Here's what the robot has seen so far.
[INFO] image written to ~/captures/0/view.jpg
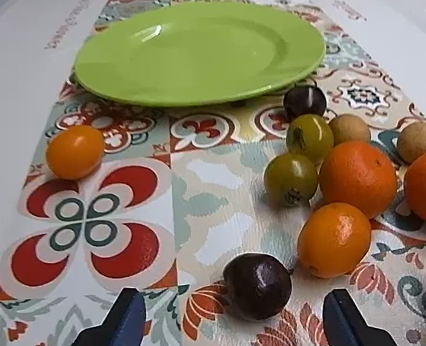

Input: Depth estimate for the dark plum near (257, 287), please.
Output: around 13.6 cm
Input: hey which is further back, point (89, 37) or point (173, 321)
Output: point (89, 37)
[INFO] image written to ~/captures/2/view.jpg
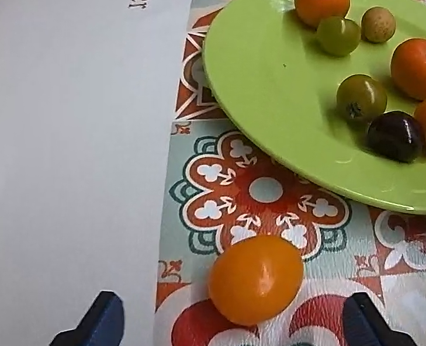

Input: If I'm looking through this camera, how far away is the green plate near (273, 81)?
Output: around 20.5 cm
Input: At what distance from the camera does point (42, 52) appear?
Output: around 26.2 cm
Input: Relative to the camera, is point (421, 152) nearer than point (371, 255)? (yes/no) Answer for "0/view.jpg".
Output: no
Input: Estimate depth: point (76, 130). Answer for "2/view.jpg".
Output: around 20.7 cm
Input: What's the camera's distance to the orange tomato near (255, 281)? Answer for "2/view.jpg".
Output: around 12.4 cm
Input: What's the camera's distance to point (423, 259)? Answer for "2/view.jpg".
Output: around 14.8 cm
